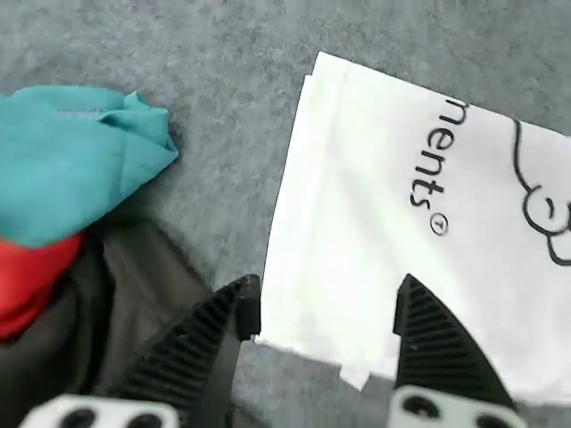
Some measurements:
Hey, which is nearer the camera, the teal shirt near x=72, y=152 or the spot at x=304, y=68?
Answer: The teal shirt near x=72, y=152, by the look of it.
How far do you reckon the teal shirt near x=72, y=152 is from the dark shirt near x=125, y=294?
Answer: Approximately 67 millimetres.
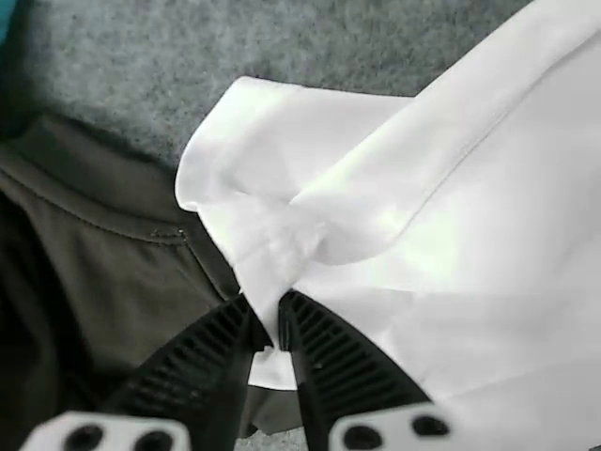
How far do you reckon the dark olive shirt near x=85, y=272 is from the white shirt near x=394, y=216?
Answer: Approximately 102 millimetres.
